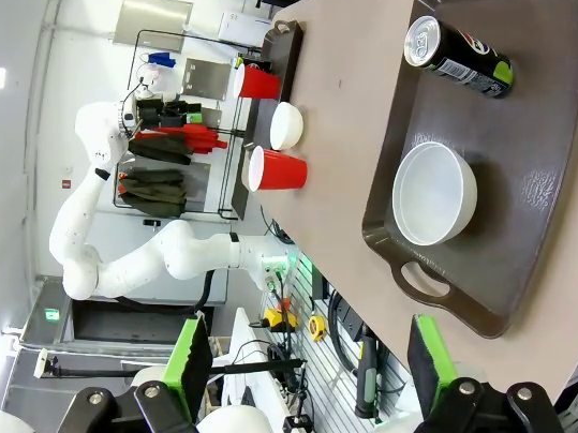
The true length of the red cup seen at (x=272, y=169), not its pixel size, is 12.7 centimetres.
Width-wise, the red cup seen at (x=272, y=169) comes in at 7.7 centimetres.
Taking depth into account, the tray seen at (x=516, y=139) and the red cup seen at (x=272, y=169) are 51.7 centimetres apart.
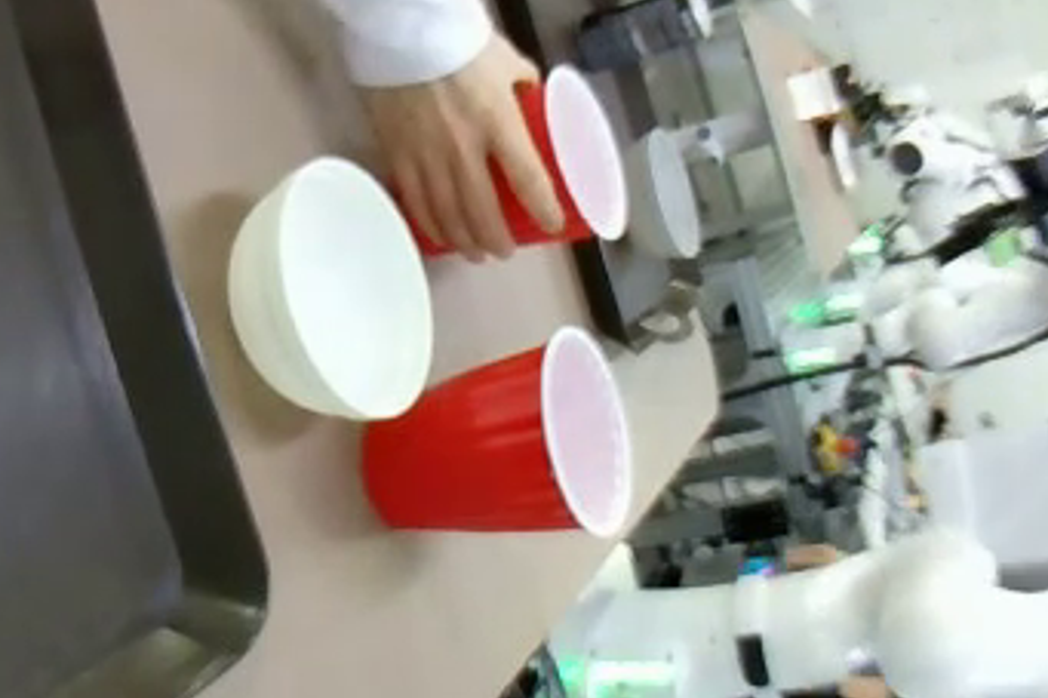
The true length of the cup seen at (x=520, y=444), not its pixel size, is 13.1 centimetres.
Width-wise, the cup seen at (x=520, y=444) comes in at 7.7 centimetres.
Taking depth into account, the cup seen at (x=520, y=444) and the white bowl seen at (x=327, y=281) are 10.8 centimetres apart.
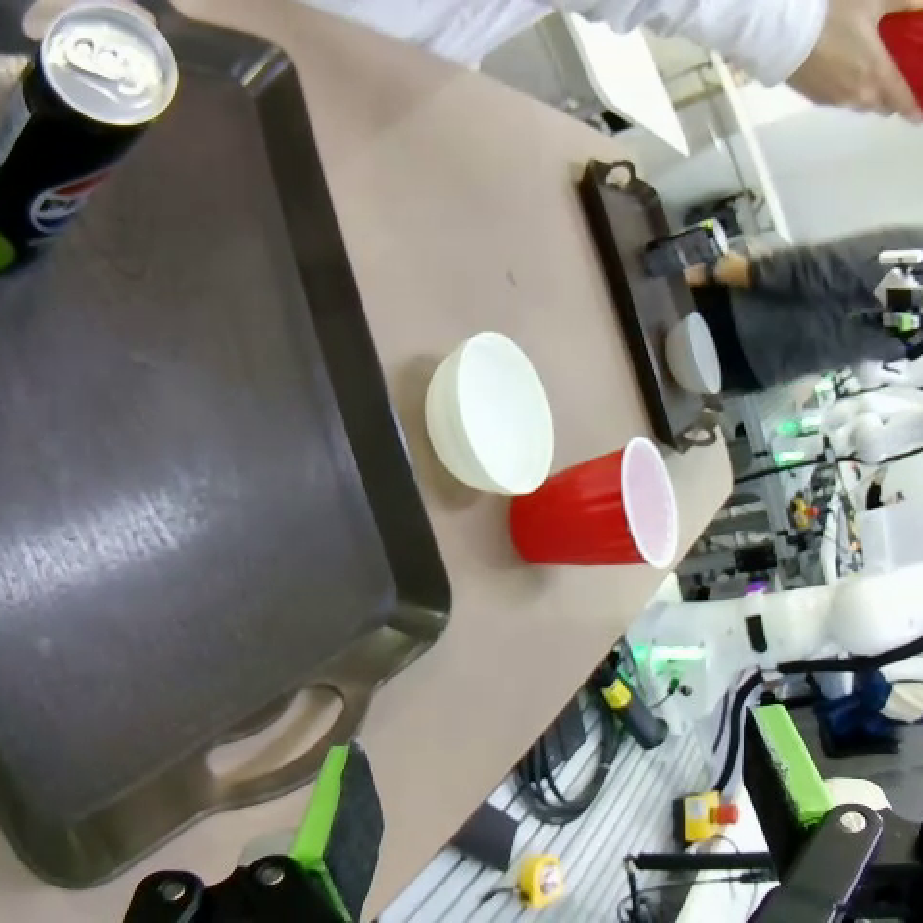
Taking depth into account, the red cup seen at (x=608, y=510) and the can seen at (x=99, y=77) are 39.6 centimetres apart.
